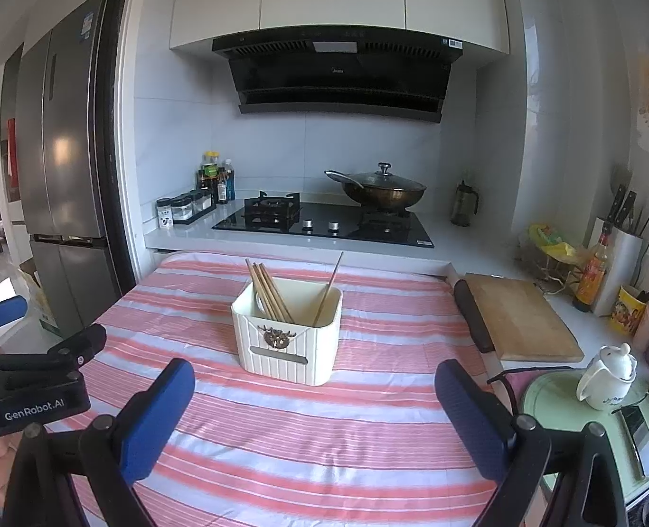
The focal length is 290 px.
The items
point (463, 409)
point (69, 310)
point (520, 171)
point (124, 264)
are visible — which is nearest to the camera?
point (463, 409)

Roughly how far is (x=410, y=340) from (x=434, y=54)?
3.171ft

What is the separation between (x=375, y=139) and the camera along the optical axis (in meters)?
1.232

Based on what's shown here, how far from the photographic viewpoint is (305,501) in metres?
0.269

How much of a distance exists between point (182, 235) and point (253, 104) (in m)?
0.679

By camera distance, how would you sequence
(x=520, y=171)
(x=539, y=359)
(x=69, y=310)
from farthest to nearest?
(x=69, y=310) → (x=520, y=171) → (x=539, y=359)

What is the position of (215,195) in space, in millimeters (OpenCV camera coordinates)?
(-508, -321, 1275)

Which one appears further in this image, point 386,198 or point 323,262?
point 386,198

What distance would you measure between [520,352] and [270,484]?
0.451 metres

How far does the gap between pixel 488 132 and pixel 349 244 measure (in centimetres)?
77.4

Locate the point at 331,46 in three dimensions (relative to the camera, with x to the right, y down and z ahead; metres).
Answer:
(0.033, -0.803, 0.860)

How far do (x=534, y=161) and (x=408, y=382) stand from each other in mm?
797

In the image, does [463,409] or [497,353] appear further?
[497,353]

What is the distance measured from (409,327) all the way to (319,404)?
0.283 m

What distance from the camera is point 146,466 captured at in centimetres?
6.5

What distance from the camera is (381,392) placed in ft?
1.452

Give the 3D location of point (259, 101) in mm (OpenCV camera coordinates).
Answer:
(-281, -721, 1129)

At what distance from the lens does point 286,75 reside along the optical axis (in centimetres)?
100.7

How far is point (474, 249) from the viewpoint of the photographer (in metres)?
0.918

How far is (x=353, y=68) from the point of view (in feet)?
3.141

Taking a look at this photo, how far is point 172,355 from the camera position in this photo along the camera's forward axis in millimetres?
485

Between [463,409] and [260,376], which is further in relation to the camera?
[260,376]

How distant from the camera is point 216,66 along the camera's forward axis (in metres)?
1.145
